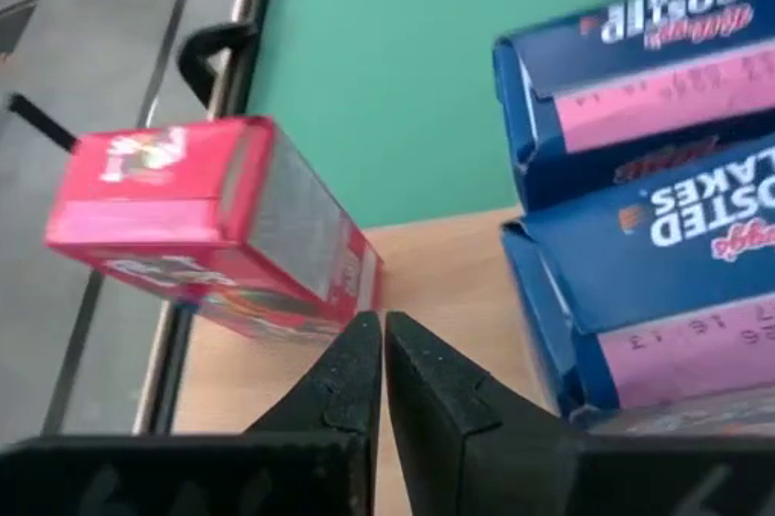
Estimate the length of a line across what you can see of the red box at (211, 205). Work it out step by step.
Real size ≈ 13.0 cm
Opposite edges: (76, 147), (379, 279)
Apparent size = sqrt((379 - 76)^2 + (279 - 147)^2) = 331 px
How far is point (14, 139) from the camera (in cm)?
228.5
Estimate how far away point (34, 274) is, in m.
1.80
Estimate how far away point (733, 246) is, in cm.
7.9
